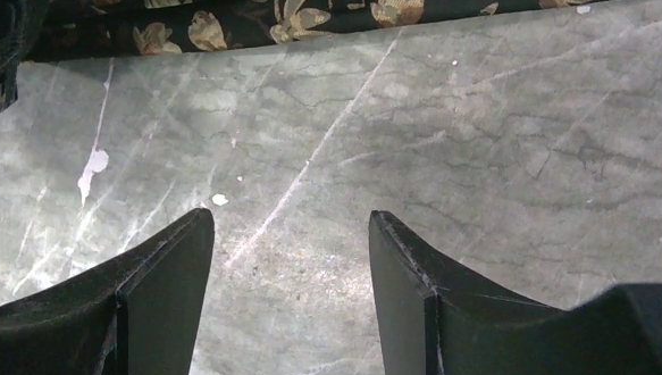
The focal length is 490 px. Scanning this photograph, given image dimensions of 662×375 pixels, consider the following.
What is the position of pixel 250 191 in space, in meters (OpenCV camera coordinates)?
(-0.038, 0.002, 0.232)

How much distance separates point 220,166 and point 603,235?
0.163m

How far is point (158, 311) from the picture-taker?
0.320 ft

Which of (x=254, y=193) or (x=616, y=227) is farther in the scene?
(x=254, y=193)

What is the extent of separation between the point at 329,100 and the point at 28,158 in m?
0.191

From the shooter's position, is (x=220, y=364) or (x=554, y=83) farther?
(x=220, y=364)

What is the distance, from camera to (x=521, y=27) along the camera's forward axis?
0.187 meters

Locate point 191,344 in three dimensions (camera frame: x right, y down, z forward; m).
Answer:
(-0.036, 0.040, 0.126)

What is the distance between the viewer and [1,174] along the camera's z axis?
0.950 ft

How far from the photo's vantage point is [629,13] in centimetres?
17.5

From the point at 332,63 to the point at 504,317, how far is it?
163mm

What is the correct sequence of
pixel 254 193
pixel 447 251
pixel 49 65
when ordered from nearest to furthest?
1. pixel 447 251
2. pixel 254 193
3. pixel 49 65

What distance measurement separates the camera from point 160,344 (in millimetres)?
99

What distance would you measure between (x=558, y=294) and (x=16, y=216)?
292 mm

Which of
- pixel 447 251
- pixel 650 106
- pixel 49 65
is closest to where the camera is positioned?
pixel 650 106

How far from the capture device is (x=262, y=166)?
228mm

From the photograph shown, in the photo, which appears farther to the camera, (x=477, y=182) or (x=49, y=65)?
(x=49, y=65)

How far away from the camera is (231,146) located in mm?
233

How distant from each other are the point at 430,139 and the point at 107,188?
17.4cm

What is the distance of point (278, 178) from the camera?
0.226 metres

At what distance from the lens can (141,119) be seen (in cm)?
25.0

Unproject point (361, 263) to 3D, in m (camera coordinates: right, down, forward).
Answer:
(0.013, 0.032, 0.216)

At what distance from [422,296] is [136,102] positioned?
0.214 m
